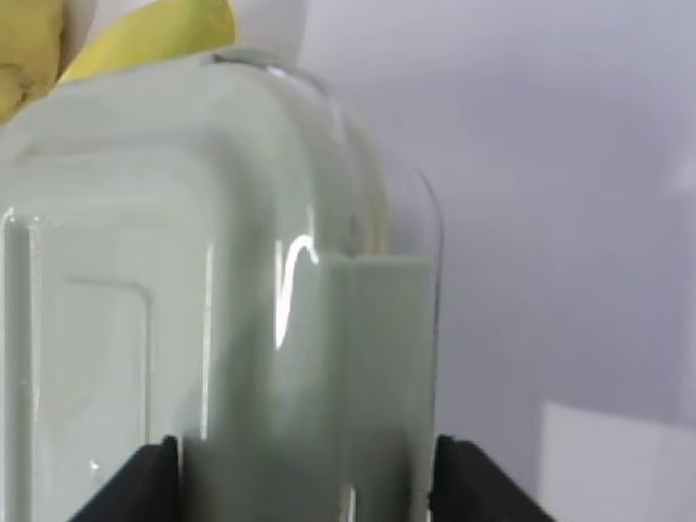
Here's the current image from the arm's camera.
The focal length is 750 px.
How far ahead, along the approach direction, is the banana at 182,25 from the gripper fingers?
Approximately 8.9 centimetres
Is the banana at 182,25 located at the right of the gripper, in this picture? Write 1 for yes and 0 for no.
0
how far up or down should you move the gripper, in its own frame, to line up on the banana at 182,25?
Up by 6.6 centimetres
